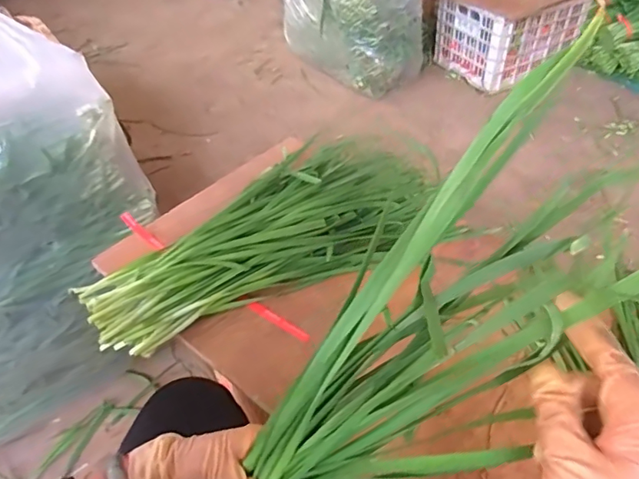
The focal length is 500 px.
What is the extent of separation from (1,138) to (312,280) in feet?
1.570

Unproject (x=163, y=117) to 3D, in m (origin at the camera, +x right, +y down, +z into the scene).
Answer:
(-0.515, -0.413, 1.778)

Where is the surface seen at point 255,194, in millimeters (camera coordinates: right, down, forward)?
(-90, -65, 750)

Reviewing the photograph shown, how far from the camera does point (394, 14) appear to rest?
160.9 centimetres

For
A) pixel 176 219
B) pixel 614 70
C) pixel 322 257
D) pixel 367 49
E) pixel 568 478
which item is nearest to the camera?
pixel 568 478

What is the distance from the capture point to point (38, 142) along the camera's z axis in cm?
82.5

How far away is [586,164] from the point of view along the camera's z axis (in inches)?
59.00

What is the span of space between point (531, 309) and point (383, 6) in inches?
59.98

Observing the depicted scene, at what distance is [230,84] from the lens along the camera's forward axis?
6.365ft

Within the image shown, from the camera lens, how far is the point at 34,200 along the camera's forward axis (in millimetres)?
816

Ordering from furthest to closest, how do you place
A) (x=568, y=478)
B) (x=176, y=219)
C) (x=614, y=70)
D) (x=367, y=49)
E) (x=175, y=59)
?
(x=175, y=59), (x=614, y=70), (x=367, y=49), (x=176, y=219), (x=568, y=478)

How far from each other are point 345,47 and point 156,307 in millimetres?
1348

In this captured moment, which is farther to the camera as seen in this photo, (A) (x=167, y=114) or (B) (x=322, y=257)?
(A) (x=167, y=114)

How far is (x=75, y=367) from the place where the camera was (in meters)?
0.925

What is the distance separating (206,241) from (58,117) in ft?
1.234

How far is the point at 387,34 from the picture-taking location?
1.637 metres

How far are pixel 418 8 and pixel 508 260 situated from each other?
1537 mm

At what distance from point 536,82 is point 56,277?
0.824 meters

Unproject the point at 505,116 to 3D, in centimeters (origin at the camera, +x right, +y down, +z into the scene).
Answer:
(11.2, -7.3, 28.7)

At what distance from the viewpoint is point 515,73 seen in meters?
1.791

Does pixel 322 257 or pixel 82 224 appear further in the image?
pixel 82 224

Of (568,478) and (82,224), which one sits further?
(82,224)

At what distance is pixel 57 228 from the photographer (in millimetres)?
857
